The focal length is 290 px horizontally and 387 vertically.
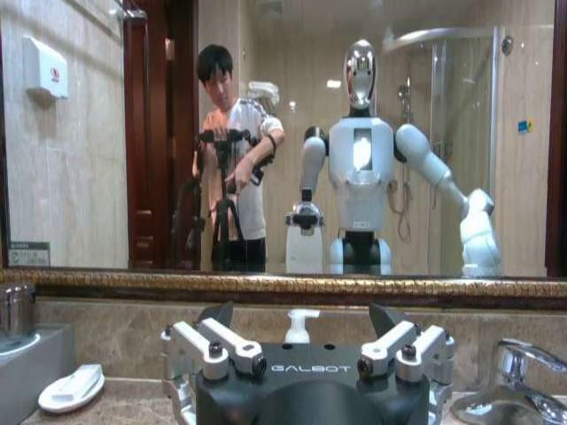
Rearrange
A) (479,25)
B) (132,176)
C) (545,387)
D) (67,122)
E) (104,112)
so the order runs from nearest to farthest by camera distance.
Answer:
(545,387), (67,122), (104,112), (132,176), (479,25)

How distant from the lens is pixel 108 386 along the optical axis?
1.850 ft

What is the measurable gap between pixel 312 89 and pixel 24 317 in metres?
2.056

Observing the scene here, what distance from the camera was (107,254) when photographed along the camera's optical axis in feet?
3.580

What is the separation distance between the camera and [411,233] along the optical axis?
1993 millimetres

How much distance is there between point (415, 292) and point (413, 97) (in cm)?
192.6

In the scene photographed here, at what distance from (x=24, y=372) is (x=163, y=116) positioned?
149.1cm

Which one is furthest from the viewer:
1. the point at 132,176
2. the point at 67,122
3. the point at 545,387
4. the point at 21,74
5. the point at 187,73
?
the point at 187,73

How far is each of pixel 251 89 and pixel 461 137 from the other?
1.611 meters

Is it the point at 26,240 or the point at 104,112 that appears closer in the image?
the point at 26,240

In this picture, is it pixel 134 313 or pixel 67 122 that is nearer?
pixel 134 313

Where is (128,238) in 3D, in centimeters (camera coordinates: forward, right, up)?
(119.0, -64.6, -6.9)

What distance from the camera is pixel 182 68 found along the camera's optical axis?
1796 mm

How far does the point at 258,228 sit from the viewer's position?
5.339ft

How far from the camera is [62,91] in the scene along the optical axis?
82.5 centimetres

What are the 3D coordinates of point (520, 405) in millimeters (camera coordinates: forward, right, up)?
(459, 380, -229)

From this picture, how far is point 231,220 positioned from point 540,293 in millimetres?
1322

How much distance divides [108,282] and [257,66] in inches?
81.30

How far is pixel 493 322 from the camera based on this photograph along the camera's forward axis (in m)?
0.561

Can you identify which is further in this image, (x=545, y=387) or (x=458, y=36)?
(x=458, y=36)

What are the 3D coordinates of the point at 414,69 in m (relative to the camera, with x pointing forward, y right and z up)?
(2.180, 0.988, 0.842)

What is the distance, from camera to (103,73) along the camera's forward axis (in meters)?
1.034

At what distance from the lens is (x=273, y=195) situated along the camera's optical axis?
7.644 feet
